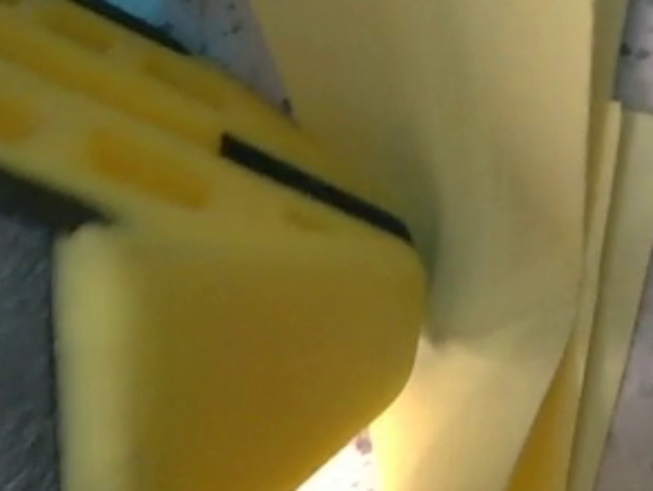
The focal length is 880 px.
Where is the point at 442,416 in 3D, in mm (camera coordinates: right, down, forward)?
(12, 18, 90)

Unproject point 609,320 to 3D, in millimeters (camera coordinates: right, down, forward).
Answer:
(25, 7, 77)

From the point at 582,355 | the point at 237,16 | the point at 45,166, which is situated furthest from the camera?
the point at 237,16

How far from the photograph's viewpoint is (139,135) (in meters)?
0.068

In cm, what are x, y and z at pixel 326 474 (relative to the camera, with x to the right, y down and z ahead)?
(0.0, 2.9, 10.8)

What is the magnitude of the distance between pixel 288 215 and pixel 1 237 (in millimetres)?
26

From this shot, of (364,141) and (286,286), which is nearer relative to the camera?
(286,286)

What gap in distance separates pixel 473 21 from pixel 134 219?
0.125 ft

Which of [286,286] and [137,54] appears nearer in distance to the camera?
[286,286]

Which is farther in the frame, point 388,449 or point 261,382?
point 388,449

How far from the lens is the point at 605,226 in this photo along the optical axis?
74mm

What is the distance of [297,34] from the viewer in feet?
0.301

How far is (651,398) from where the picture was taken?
7.5cm

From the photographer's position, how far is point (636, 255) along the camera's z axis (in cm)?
7.4

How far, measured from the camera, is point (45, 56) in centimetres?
8.1

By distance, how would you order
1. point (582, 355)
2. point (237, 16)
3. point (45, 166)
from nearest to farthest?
point (45, 166), point (582, 355), point (237, 16)

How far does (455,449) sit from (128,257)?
5.0 cm

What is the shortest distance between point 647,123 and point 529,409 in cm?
2.8

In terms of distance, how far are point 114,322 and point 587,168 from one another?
0.042 metres

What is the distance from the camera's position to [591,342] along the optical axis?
78mm

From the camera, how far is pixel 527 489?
85mm

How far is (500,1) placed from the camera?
7.5cm
